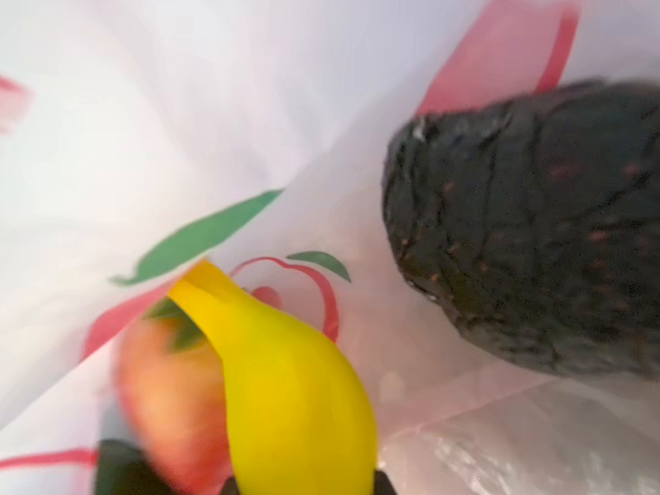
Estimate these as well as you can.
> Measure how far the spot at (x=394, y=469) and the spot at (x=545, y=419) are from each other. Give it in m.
Around 0.048 metres
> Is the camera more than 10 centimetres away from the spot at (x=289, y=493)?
No
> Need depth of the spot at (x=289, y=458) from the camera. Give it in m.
Around 0.079 metres
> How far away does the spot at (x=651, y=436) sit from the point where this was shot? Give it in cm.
Around 11.1 centimetres
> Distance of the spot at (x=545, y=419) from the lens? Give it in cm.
Around 12.0 centimetres
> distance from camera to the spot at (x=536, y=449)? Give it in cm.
Around 12.1 centimetres
